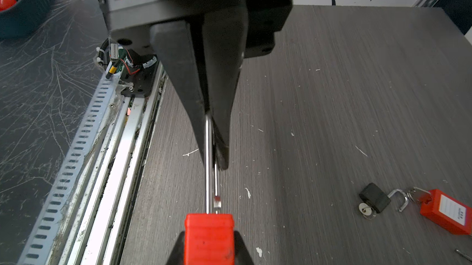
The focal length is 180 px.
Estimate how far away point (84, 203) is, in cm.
28.7
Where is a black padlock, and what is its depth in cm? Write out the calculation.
Position in the image: (371, 195)
Opposite edges: (367, 205), (381, 190)
Span in the image = √((381 − 367)² + (205 − 190)²) = 21 px
True span ≈ 3.2 cm
Depth = focal length × true span / span in the image = 180 × 3.2 / 21 = 27.4 cm
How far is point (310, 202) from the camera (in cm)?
28.6
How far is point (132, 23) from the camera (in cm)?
9.2
